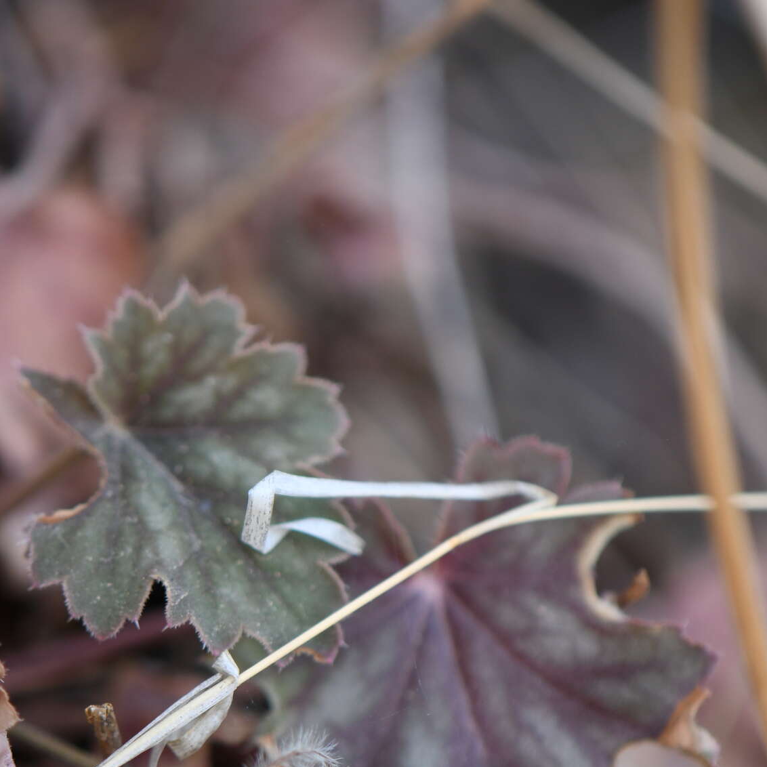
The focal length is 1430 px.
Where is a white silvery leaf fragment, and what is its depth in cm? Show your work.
Location: (341, 488)
Opposite edges: (246, 516), (551, 491)
Size in the image = sqrt((551 - 246)**2 + (516 - 491)**2) = 306 px
True size ~ 2.5 cm
Depth = focal length * true size / size in the image = 1430 * 2.5 / 306 = 11.7 cm
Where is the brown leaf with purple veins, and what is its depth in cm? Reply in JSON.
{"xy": [499, 709], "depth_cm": 12.2}
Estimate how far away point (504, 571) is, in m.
0.126
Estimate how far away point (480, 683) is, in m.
0.123
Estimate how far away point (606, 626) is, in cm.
12.1
